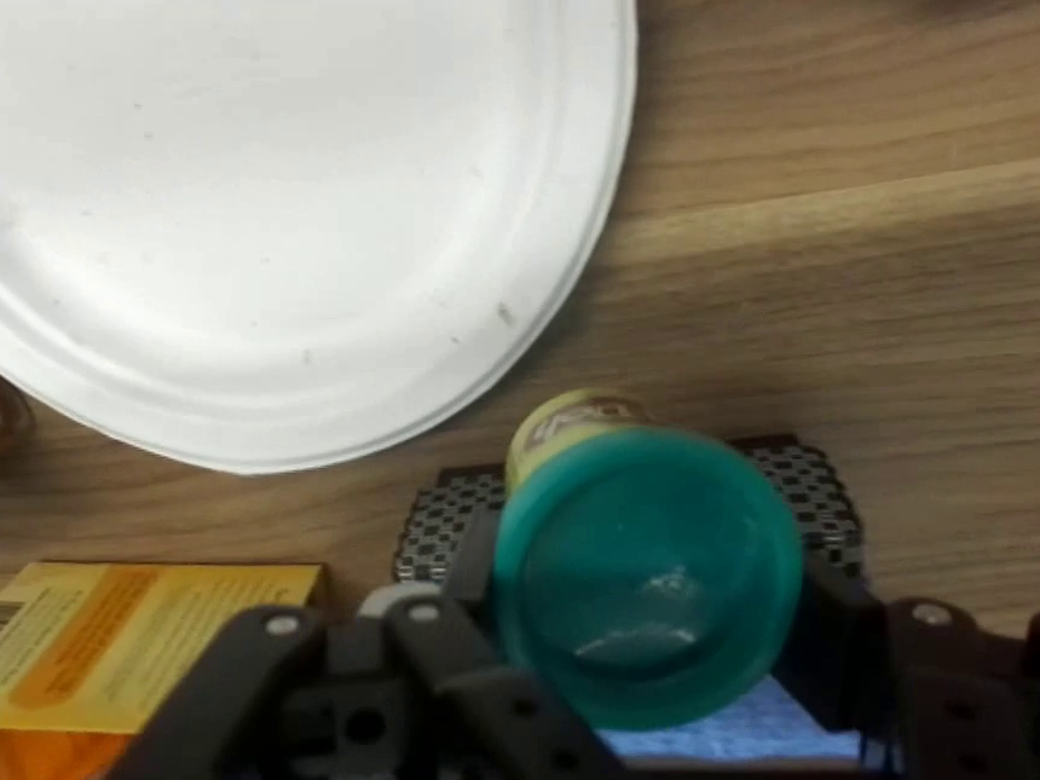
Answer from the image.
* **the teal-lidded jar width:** 1.9 inches
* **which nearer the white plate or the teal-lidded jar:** the teal-lidded jar
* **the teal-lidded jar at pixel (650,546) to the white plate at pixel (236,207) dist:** 6.4 inches
